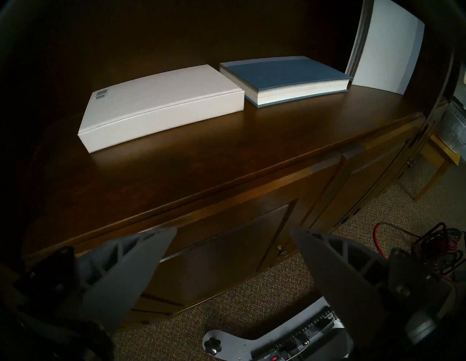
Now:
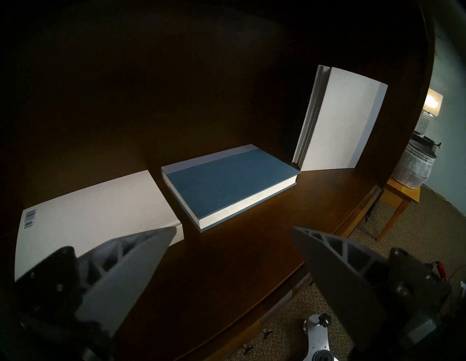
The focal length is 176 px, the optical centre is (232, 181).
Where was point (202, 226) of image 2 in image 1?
[259, 102]
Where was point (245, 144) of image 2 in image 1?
[300, 55]
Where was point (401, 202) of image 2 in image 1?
[443, 163]
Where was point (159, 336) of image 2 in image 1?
[223, 164]
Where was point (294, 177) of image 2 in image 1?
[346, 81]
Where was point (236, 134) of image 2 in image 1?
[290, 42]
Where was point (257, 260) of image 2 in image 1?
[309, 129]
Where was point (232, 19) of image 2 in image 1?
out of view
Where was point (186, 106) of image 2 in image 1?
[246, 7]
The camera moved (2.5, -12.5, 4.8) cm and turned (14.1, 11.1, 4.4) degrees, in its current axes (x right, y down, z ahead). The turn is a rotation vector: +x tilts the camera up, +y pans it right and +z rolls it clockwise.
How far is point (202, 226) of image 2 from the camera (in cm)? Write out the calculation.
Match in image 1: (259, 102)
Lens distortion: small
Corrected for the turn = (259, 102) rotated by (-14.1, -11.1, -4.4) degrees = (220, 150)
Disparity in y = 150 - 226 = -76 px
Pixels from centre = 150 - 181 = -31 px
Depth = (focal length × move down - pixels from centre × move ahead) / disparity = (176 × (-12.5) - (-31) × 4.8) / (-76) = (-2200 - (-148.8)) / (-76) = -2051.2 / (-76) = 27.0 cm
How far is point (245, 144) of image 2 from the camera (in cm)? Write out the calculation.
Match in image 1: (300, 55)
Lens distortion: too large to triangulate
Estimated depth ≈ 46.2 cm
